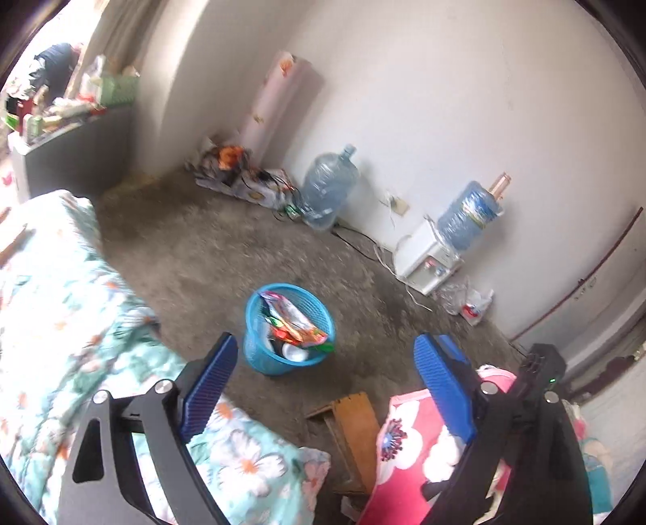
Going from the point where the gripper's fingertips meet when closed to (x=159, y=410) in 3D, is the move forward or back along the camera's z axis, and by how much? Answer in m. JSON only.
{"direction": "back", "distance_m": 0.071}

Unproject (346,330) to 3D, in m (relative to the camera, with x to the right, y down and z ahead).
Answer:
(0.099, 0.249, 1.011)

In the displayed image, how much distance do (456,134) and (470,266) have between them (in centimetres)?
90.3

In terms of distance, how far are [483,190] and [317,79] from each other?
3.557 ft

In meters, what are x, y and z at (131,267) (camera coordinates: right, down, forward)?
(-0.681, -0.011, 0.689)

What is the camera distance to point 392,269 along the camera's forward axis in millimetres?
1519

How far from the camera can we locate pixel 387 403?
2.808ft

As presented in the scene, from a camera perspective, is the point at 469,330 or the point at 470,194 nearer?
the point at 470,194

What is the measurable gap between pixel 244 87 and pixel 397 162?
41.30 inches

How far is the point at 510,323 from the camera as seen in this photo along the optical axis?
173.2cm

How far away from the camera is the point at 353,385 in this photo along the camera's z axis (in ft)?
2.780

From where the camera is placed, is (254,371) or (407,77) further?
(407,77)

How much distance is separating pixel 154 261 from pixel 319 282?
2.320ft

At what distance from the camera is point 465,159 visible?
1.151 meters

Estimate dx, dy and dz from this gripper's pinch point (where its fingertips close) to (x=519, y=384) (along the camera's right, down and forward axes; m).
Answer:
(0.197, 0.078, 0.039)

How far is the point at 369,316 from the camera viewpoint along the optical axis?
1.140 m

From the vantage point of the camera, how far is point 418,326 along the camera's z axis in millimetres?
1270

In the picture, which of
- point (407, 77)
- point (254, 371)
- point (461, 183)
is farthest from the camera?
point (461, 183)

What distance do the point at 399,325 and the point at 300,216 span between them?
788 millimetres

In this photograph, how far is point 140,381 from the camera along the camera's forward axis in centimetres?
17.5

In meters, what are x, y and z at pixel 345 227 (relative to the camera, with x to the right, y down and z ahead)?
(0.147, -0.281, 1.573)

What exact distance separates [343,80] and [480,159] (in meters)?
0.894

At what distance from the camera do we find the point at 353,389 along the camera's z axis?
2.752ft

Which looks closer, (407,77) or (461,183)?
(407,77)

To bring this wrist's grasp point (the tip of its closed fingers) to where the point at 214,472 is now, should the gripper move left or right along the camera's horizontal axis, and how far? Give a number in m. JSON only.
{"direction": "left", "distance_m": 0.098}

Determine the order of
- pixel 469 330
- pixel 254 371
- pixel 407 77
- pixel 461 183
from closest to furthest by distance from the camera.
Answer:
pixel 254 371 < pixel 407 77 < pixel 461 183 < pixel 469 330

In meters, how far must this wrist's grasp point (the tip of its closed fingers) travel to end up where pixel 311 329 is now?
0.513
